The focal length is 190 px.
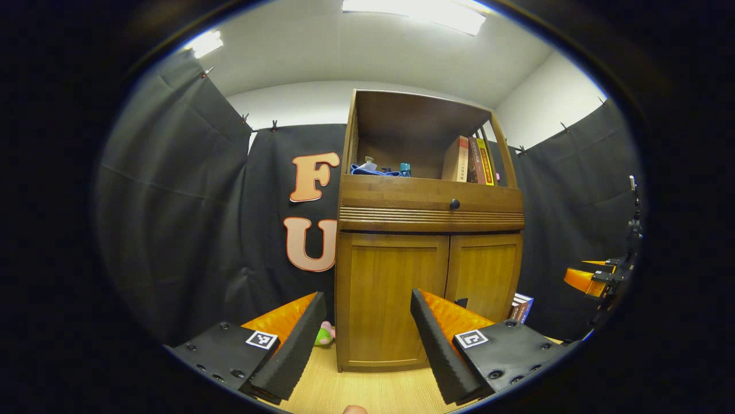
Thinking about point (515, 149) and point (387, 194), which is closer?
point (387, 194)

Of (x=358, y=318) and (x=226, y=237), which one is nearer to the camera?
(x=358, y=318)

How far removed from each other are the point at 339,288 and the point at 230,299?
714 mm

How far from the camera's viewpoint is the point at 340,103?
6.125ft

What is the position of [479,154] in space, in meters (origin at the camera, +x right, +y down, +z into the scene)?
(0.471, -0.262, 0.635)

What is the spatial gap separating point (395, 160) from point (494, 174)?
47.7 cm

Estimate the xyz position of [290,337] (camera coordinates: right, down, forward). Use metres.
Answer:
(-0.043, 0.081, 0.072)

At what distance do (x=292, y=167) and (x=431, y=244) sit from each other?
899 millimetres

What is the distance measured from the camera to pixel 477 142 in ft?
2.164

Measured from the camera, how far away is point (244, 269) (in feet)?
2.509

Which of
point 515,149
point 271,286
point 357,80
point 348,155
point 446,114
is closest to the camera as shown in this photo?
point 348,155

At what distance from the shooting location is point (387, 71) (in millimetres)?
1787

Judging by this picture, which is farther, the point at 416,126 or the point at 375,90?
the point at 416,126

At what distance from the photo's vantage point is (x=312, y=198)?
94.3 cm

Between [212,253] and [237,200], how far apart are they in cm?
34.9

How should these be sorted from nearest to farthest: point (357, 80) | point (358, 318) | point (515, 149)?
point (358, 318), point (515, 149), point (357, 80)

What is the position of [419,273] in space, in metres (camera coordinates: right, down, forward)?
(0.131, 0.181, 0.421)

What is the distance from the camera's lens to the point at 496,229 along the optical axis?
43.5 cm

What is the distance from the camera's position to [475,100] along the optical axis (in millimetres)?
1993

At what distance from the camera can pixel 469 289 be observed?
1.335ft

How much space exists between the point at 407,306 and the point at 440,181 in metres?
0.385

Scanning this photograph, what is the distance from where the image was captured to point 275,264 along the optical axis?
89.2 centimetres

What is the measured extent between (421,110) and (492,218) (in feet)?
1.892
